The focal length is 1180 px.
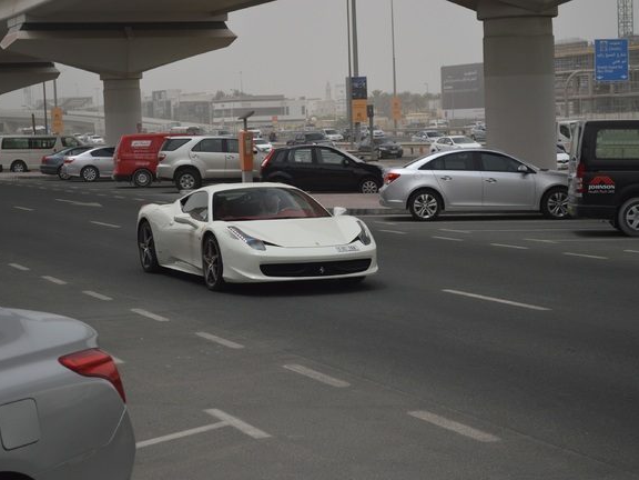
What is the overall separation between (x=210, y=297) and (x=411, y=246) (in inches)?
251

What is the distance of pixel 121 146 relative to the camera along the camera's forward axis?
4177cm

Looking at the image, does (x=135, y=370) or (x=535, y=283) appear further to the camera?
(x=535, y=283)

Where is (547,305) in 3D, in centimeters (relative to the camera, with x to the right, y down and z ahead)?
(242, 69, 1251)

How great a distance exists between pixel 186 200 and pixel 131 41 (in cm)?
3948

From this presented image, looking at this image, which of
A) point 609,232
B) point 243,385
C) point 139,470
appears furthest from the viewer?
point 609,232

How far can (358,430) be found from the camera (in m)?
7.37

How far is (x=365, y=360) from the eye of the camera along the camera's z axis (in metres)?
9.63

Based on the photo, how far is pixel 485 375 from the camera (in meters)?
8.96

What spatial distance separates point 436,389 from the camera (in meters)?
8.49

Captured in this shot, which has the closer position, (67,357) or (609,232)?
(67,357)

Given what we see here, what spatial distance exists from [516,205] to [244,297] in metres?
12.1

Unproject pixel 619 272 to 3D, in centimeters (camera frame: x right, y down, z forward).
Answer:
(388, 42, 1520)

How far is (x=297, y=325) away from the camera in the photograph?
11510 millimetres

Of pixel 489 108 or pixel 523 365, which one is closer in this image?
pixel 523 365

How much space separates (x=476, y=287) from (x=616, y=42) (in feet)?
159

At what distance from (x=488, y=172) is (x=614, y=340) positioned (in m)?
14.5

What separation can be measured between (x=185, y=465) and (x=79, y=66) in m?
49.6

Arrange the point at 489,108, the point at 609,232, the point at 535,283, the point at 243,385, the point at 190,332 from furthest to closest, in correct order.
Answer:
1. the point at 489,108
2. the point at 609,232
3. the point at 535,283
4. the point at 190,332
5. the point at 243,385

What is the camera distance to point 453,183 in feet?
81.0

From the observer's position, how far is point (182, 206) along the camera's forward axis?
15702mm

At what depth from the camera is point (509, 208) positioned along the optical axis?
2469cm

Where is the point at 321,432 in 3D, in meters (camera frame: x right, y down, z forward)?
(0.01, 1.20, 7.32)
